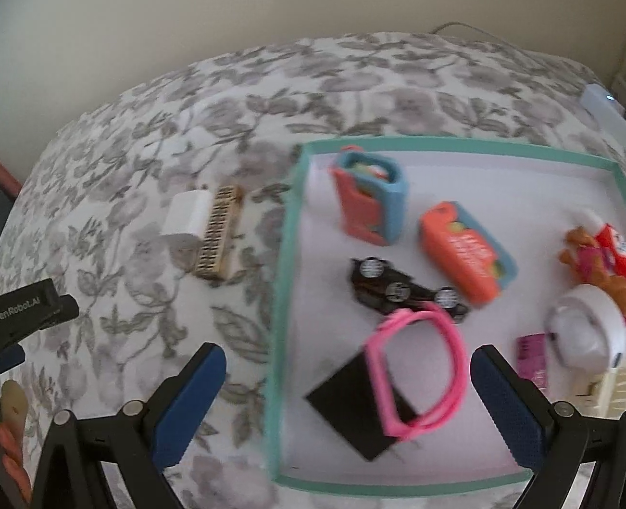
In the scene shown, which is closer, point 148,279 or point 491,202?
point 491,202

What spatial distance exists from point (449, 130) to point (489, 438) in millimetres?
254

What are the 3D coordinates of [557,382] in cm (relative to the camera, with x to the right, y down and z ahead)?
(15.6, 8.4, 12.9)

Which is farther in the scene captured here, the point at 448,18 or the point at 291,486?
the point at 448,18

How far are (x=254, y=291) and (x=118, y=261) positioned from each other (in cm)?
16.8

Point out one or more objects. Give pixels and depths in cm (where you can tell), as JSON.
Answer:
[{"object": "tan comb-like block", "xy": [220, 233], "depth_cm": 22.1}, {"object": "pink ring", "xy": [451, 353]}, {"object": "black block", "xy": [350, 406], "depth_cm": 13.4}, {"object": "white charger", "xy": [182, 218], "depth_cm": 22.2}, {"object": "teal-rimmed tray", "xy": [288, 228], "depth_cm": 19.0}, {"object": "black toy car", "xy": [403, 293], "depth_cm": 15.2}]

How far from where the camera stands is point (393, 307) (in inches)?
6.13

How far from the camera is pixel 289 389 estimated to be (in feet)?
0.563

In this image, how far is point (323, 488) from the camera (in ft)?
0.399

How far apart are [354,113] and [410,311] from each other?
211 millimetres

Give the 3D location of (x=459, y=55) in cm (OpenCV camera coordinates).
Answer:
(18.3, -26.4, 28.8)

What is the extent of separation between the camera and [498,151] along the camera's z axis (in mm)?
191

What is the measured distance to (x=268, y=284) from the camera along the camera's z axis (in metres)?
0.210

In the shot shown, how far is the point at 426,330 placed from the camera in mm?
169

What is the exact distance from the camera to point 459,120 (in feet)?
0.783

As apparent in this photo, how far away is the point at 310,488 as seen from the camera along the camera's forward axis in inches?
4.76

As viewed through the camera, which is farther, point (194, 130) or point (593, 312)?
point (194, 130)

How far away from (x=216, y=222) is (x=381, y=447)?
0.636ft
